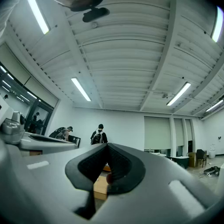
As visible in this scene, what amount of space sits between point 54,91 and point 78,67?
180.1cm

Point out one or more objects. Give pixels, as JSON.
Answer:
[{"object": "wooden table", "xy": [100, 183]}]

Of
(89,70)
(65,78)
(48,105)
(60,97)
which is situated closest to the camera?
(89,70)

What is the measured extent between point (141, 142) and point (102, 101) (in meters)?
2.50

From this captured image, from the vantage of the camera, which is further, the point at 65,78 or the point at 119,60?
the point at 65,78

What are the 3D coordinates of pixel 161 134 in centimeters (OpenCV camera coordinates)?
(231.0, 102.8, 264.6)

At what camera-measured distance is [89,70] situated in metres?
1.58

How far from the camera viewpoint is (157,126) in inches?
110.33

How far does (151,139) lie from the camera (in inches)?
102.91

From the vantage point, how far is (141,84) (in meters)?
1.81

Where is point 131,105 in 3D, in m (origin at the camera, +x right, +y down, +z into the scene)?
(0.914, -0.309, 2.970)

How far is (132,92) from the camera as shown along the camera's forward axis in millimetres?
2223

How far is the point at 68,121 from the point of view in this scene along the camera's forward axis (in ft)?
10.46

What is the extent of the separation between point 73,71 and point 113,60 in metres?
1.26

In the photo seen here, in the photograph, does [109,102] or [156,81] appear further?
[109,102]

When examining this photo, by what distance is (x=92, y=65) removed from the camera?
142.1 cm

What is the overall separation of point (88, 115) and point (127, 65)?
111.78 inches

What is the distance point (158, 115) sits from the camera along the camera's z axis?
116.00 inches
